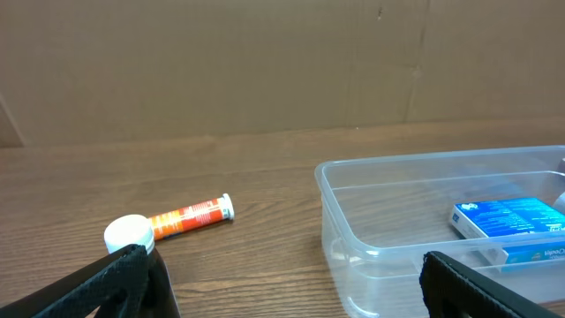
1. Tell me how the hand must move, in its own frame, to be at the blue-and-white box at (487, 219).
right: 227 mm; down: 126 mm; forward: 185 mm
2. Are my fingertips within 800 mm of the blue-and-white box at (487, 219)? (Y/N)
Y
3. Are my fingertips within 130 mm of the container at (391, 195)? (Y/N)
N
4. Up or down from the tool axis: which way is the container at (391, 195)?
down
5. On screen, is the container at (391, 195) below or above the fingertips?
above
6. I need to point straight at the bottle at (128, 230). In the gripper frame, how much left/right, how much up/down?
left: 106 mm; down: 58 mm
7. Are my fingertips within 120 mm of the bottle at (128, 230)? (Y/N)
N
